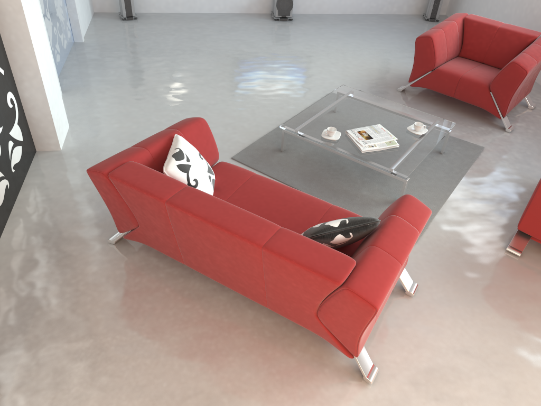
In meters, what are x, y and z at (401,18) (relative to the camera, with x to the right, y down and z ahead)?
(2.06, -2.91, 7.39)

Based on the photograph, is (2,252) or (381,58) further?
(381,58)

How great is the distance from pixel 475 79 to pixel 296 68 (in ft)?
6.63

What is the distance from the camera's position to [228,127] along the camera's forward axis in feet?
14.7

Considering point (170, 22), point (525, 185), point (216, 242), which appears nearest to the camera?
point (216, 242)

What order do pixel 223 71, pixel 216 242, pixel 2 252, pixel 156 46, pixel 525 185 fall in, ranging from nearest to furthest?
pixel 216 242
pixel 2 252
pixel 525 185
pixel 223 71
pixel 156 46

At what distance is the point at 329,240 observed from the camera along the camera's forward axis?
7.77 feet

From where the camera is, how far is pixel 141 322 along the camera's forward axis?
8.92ft

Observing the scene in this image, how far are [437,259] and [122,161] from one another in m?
2.18

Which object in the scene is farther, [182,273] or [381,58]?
[381,58]

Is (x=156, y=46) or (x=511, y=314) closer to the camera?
(x=511, y=314)

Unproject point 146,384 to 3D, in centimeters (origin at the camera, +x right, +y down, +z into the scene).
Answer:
(-64, 94, 242)

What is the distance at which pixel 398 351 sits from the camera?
2657 millimetres

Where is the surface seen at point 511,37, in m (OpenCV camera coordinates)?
(2.53, -1.73, 4.92)

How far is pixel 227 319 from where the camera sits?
2.77m

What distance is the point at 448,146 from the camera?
4417 mm

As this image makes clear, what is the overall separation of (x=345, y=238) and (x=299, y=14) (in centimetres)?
576

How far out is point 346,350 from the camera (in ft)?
8.10

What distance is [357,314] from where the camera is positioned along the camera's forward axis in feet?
6.99

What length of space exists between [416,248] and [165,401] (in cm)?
196

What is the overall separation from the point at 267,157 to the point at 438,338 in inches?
81.6

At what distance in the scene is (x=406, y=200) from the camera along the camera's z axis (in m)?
2.63

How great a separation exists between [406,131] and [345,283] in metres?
2.32
